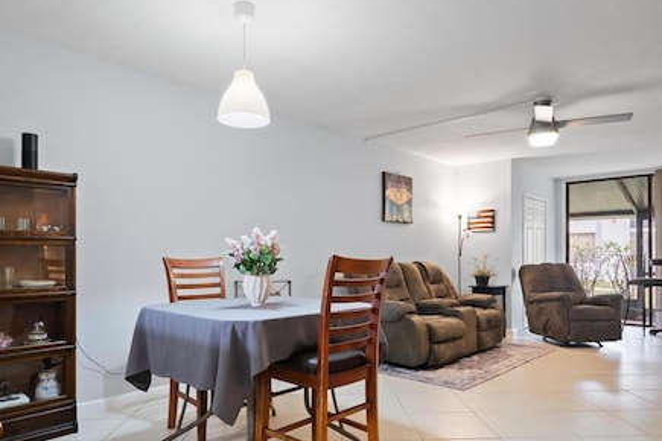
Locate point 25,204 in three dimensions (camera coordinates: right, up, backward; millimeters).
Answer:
(-1845, 88, -2877)

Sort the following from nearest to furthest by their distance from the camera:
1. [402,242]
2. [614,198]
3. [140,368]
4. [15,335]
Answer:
[140,368]
[15,335]
[402,242]
[614,198]

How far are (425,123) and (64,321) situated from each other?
3677 mm

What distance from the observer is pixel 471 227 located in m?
6.71

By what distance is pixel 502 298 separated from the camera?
19.7ft

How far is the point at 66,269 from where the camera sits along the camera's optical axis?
2.86 metres

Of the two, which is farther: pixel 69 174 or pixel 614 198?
pixel 614 198

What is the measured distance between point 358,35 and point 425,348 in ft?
8.88

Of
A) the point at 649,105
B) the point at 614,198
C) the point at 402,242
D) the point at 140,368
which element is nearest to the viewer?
the point at 140,368

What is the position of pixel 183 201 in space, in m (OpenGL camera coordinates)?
(-1.17, 0.14, -3.75)

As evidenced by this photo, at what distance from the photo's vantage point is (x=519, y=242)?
21.6 ft

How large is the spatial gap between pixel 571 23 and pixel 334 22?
139cm

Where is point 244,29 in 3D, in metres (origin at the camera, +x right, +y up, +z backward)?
(-0.52, 1.14, -2.91)

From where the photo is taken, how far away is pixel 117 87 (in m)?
3.45

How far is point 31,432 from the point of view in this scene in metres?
2.57

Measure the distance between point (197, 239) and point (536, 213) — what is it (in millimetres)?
5461

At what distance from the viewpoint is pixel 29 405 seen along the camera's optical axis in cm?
262

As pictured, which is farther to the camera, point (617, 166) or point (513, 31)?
point (617, 166)

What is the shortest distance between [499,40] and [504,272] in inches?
158

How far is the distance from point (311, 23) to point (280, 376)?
6.58 ft

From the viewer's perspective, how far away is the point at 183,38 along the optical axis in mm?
3051

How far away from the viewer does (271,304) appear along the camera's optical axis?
253cm
